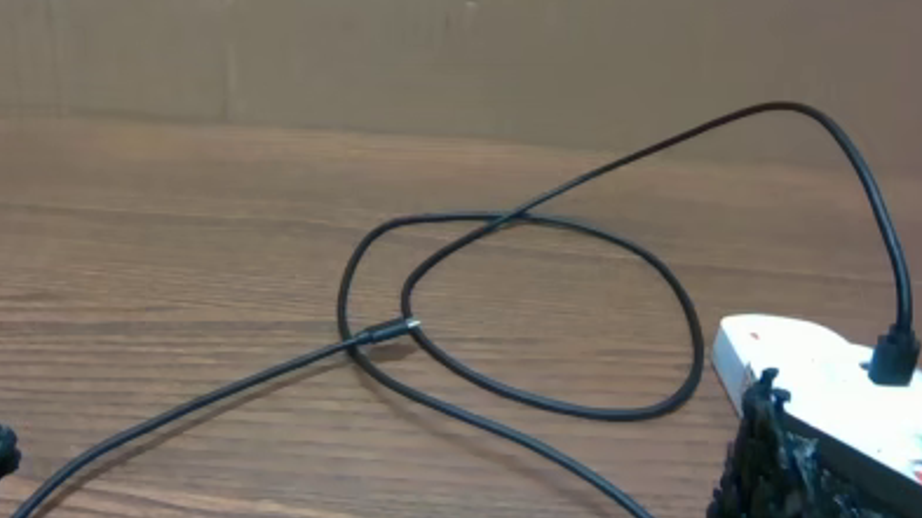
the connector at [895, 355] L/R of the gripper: Right.
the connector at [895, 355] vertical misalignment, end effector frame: Down 11.2 cm.
